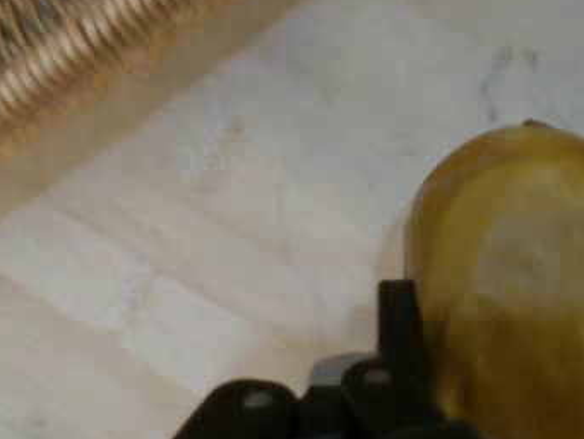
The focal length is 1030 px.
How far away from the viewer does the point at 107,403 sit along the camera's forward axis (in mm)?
308

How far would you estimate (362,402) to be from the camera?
133mm

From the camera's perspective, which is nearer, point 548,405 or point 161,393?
point 548,405

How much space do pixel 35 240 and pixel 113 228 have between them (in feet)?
0.084

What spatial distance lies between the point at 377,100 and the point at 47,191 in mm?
105

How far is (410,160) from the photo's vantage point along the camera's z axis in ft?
0.952

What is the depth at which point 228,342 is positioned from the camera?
299 mm

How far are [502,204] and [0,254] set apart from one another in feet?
0.635

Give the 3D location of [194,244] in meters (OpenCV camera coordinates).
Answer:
(-0.028, 0.007, 0.305)

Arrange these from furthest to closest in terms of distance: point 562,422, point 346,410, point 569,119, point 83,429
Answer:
point 83,429
point 569,119
point 562,422
point 346,410

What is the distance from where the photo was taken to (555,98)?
28.1cm

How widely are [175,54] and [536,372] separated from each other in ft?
0.593

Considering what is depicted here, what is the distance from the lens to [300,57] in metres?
0.301

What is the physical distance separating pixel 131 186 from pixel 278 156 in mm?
46

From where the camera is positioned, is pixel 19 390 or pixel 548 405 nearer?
pixel 548 405

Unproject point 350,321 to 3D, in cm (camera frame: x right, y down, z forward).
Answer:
(1.6, 2.8, 29.1)

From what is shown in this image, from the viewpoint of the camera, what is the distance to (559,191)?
0.562 feet

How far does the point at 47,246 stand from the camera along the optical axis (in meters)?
0.317

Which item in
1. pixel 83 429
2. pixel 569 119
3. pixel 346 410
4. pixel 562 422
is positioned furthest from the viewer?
pixel 83 429

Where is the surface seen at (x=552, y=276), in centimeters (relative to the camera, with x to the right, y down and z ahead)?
(4.2, 0.9, 16.7)

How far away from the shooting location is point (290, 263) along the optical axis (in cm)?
29.7

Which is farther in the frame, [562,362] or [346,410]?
[562,362]

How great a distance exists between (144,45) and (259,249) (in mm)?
78
